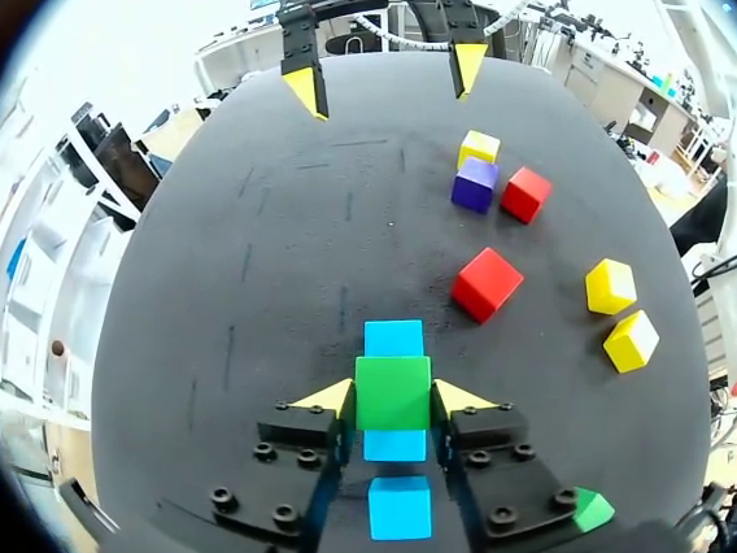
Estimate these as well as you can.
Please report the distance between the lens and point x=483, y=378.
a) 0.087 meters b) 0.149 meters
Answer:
b) 0.149 meters
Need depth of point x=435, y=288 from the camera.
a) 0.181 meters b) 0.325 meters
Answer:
a) 0.181 meters
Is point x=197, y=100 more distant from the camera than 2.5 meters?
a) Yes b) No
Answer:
b) No
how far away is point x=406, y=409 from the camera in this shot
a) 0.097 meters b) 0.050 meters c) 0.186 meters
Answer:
a) 0.097 meters
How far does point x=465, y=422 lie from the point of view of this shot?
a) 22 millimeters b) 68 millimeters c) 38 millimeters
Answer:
b) 68 millimeters
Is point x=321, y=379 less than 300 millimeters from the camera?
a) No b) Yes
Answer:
b) Yes
